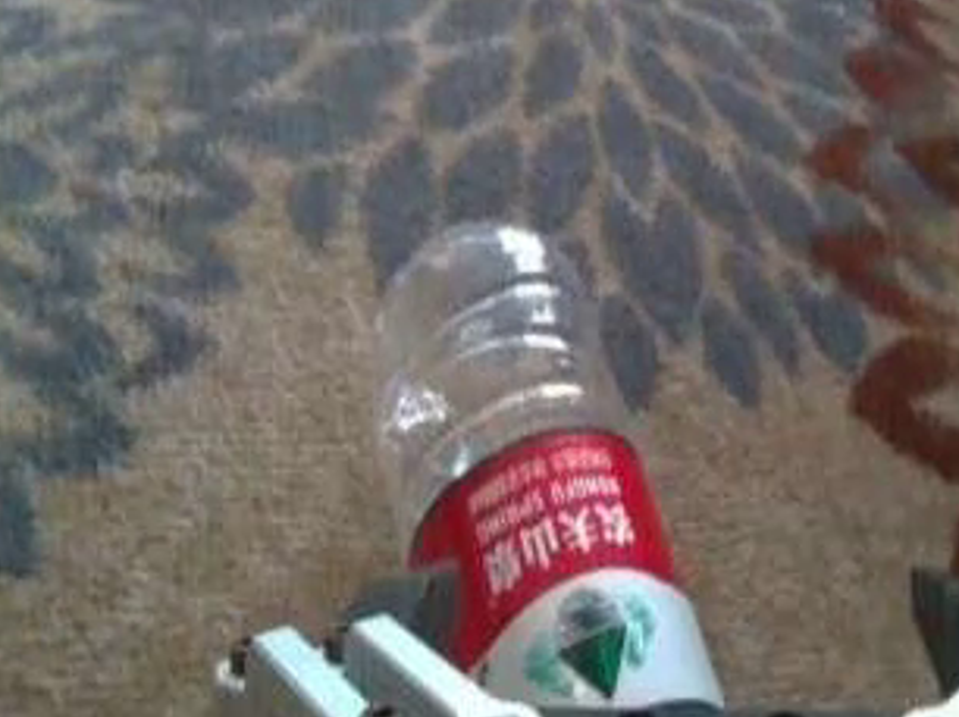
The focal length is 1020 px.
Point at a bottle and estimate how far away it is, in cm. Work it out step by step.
Position in the image: (515, 480)
Edges: (403, 526), (633, 451)
Span in the image = √((633 - 403)² + (526 - 451)²) = 242 px
Physical span ≈ 5.6 cm
Distance = focal length × physical span / span in the image = 1020 × 5.6 / 242 = 23.6 cm
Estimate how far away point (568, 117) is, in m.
0.40
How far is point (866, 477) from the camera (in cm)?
33.3
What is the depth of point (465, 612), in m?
0.22
